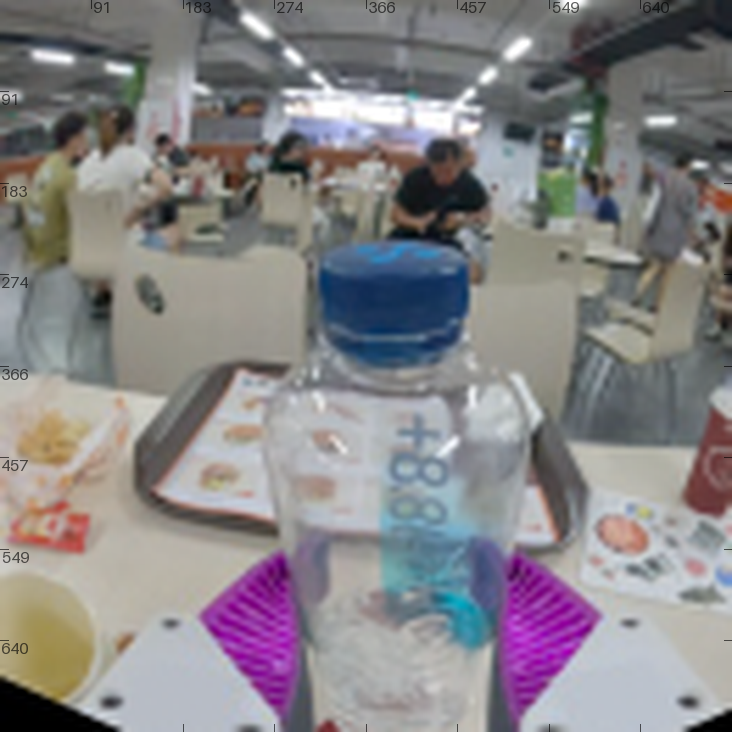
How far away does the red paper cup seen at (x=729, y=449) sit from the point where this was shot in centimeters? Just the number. 39.0
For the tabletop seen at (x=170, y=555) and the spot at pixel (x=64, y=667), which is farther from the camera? tabletop seen at (x=170, y=555)
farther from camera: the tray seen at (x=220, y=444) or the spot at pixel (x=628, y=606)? tray seen at (x=220, y=444)
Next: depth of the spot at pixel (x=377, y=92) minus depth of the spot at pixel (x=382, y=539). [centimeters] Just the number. 658.4
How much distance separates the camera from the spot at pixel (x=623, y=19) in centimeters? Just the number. 411.3
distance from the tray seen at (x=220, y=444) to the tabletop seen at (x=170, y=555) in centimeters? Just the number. 15.8
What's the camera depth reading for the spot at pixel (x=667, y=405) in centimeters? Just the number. 234.3
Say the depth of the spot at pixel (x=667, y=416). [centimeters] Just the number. 223.1
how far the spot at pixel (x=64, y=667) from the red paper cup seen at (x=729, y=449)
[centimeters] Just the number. 59.3
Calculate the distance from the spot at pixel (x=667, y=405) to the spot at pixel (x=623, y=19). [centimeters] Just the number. 495.3
